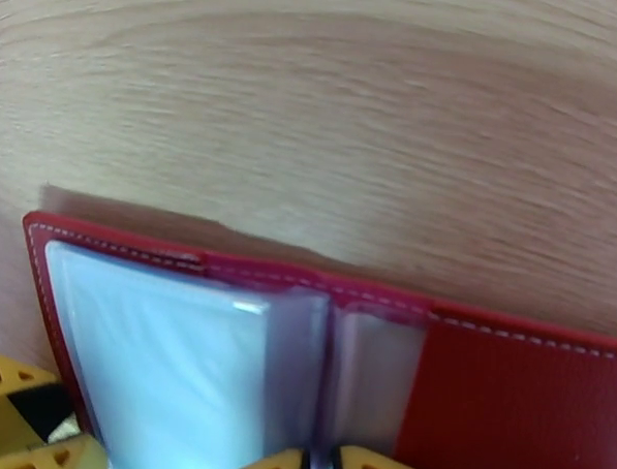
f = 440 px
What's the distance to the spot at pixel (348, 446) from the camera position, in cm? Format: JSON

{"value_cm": 8.4}

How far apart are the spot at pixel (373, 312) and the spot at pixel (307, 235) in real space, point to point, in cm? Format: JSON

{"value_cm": 1.8}

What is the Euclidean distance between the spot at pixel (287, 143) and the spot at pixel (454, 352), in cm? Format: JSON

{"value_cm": 4.7}

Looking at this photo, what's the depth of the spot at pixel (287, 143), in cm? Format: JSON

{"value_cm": 7.4}

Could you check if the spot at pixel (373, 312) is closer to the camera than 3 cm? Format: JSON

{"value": false}

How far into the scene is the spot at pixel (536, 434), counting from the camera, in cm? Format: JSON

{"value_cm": 7.0}

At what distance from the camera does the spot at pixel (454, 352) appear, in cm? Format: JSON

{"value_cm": 7.2}

